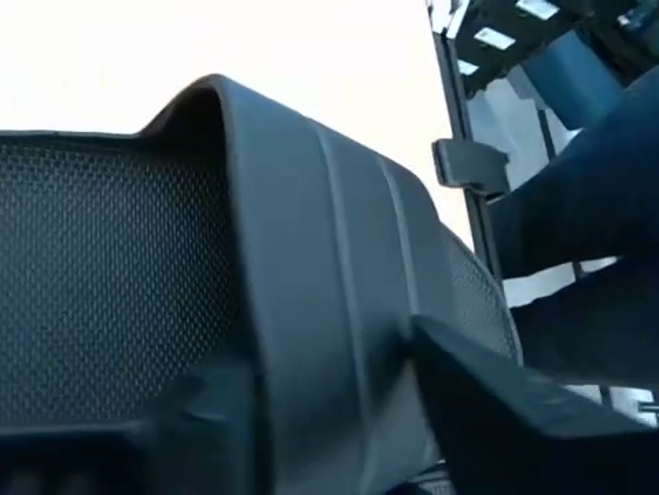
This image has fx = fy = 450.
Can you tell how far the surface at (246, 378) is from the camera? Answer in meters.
0.07 m, roughly.
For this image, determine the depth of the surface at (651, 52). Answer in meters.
Roughly 1.08 m from the viewpoint.
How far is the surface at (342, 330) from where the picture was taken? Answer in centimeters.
It's about 9 cm away.
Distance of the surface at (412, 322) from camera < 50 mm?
No.
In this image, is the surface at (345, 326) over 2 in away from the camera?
Yes.
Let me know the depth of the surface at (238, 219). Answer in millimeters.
About 80 mm.
